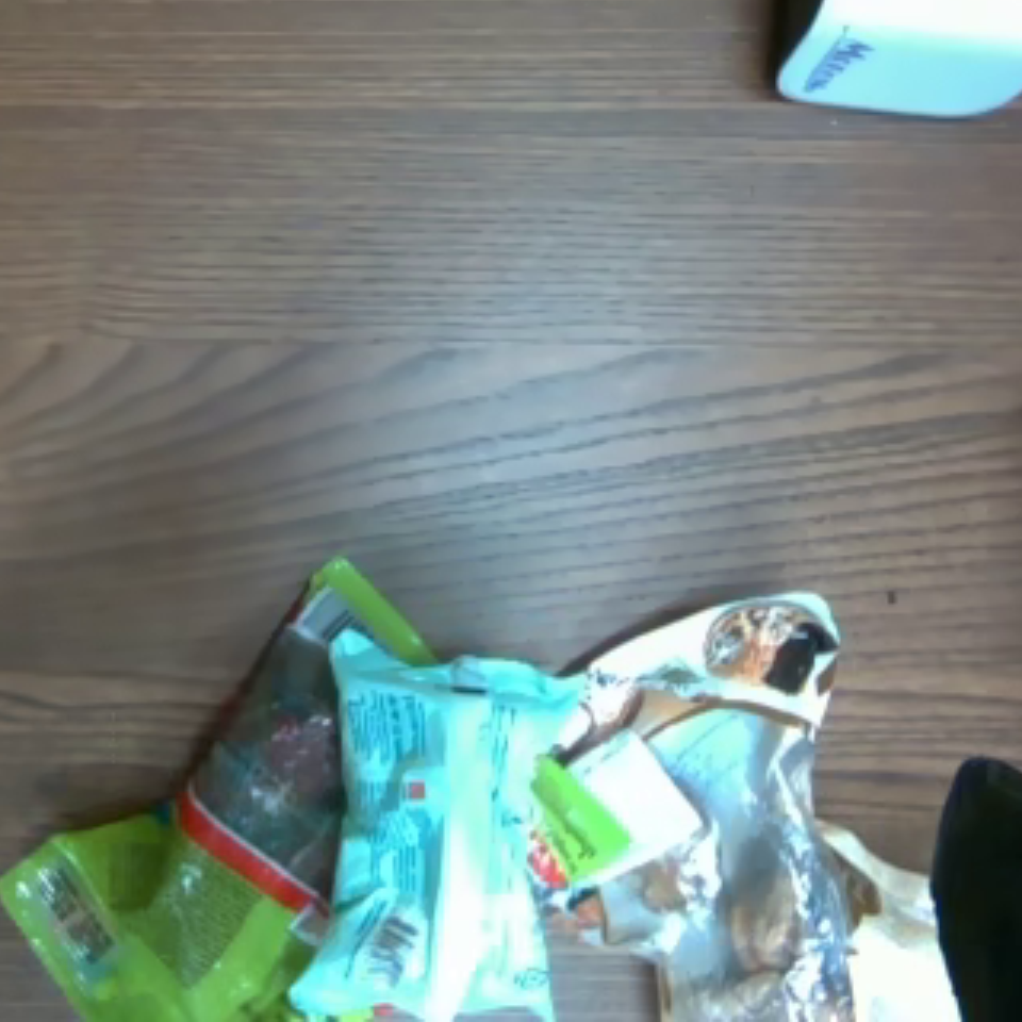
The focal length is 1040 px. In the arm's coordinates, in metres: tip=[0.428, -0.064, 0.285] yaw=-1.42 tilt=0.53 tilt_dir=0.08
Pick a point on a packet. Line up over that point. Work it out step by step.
Packet: at (164, 905)
Where the gripper would land: (342, 598)
Gap right in the image ~ -0.056 m
Gap up in the image ~ -0.096 m
Image right, in the arm's axes = (cos(yaw), sin(yaw)) = (cos(-1.42), sin(-1.42)) = (0.150, -0.989)
Image up, in the arm's axes = (-sin(yaw), cos(yaw)) = (0.989, 0.150)
Move = gap right * image right + gap up * image up = -0.056 * (0.150, -0.989) + (-0.096) * (0.989, 0.150) = (-0.103, 0.041) m
Goal = tip + move = (0.428, -0.064) + (-0.103, 0.041) = (0.325, -0.023) m
Length of the move = sqrt((-0.103)**2 + 0.041**2) = 0.111 m
Lined up before moving (within 0.02 m)? 0.111 >= 0.02, so no
